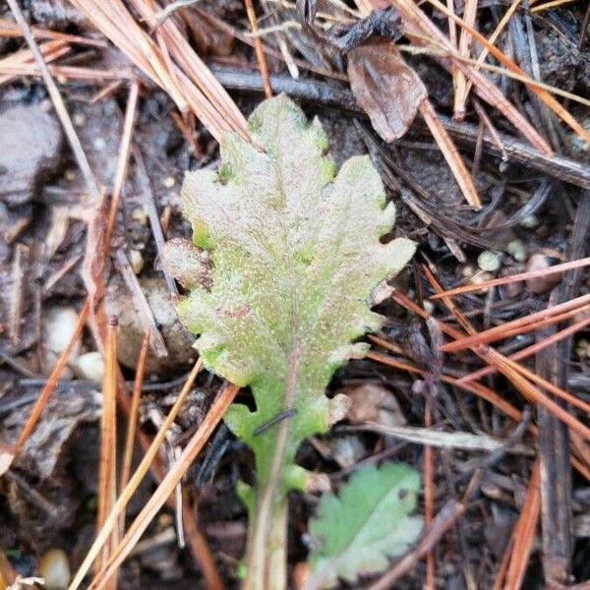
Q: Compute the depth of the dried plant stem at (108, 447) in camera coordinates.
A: I'd say 6 inches.
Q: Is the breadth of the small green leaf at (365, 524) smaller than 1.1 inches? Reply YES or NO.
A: YES
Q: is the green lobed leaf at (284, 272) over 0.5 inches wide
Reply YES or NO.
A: YES
